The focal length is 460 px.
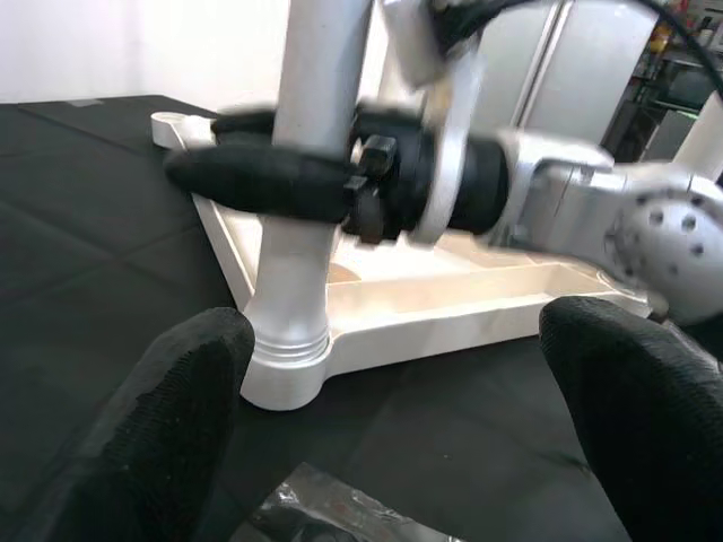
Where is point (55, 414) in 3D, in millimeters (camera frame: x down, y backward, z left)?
(73, -236, 159)

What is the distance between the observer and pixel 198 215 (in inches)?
17.83

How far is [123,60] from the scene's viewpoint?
77.0 centimetres

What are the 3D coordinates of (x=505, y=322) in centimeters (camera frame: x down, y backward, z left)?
(3.9, -35.3, -10.8)

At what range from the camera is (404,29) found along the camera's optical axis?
18.5 centimetres

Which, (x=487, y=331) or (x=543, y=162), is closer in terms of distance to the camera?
(x=543, y=162)

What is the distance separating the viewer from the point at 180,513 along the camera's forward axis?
6.8cm

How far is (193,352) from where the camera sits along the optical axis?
0.244 ft

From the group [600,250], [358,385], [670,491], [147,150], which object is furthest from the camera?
[147,150]

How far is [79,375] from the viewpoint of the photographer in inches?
10.26

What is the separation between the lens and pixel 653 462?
0.219 feet

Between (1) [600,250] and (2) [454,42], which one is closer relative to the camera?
(2) [454,42]

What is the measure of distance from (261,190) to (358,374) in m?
0.17

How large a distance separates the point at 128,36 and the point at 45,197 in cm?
46.7

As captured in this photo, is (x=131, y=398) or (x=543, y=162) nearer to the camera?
(x=131, y=398)

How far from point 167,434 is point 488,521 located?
22.4cm

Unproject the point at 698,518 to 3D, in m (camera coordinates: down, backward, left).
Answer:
(0.032, -0.060, -0.044)

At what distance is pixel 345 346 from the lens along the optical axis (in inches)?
11.07

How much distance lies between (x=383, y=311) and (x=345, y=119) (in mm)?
186

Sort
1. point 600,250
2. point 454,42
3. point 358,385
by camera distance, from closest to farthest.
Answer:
point 454,42 < point 600,250 < point 358,385

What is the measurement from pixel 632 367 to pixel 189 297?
31.9 centimetres

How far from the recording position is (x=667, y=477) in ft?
0.21

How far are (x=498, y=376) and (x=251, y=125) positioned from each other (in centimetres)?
25.3
